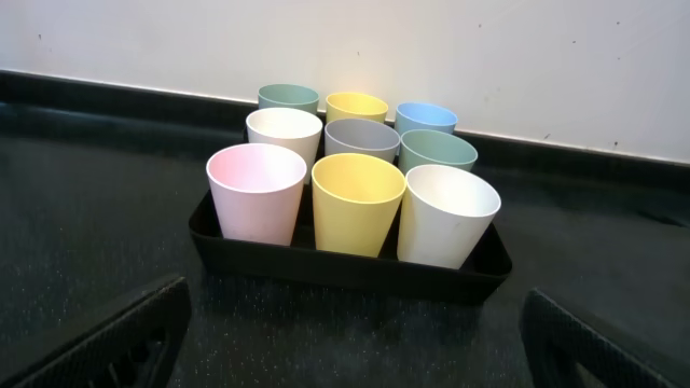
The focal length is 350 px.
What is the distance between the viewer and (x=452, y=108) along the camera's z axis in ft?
1.649

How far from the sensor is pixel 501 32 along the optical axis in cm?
43.9

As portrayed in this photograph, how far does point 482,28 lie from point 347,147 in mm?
265

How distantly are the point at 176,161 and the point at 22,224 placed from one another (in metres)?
0.168

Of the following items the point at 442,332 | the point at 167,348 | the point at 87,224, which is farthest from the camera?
the point at 87,224

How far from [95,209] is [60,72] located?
31.6 centimetres

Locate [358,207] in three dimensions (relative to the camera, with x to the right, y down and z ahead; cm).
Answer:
(1.5, 0.9, 25.1)

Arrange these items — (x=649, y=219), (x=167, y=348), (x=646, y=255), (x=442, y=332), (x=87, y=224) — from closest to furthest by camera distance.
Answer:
1. (x=167, y=348)
2. (x=442, y=332)
3. (x=87, y=224)
4. (x=646, y=255)
5. (x=649, y=219)

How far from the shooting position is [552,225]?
0.420 m

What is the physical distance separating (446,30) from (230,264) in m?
0.387

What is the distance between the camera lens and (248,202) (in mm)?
252

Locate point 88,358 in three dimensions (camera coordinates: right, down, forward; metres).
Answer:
(-0.044, 0.029, 0.062)

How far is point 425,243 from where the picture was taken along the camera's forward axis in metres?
0.280

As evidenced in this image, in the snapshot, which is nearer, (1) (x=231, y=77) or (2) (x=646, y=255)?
(2) (x=646, y=255)

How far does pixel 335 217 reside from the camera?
10.40 inches

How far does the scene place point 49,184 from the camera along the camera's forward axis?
37.6 cm

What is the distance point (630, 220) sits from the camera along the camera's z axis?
0.453 m

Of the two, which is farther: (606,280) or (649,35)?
(649,35)

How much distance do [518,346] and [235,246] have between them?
0.760 feet

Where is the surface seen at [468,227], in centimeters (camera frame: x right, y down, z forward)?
(9.9, 2.5, 26.5)

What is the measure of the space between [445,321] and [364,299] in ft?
0.220

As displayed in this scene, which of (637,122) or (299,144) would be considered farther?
(637,122)

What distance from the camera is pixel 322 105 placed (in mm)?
512
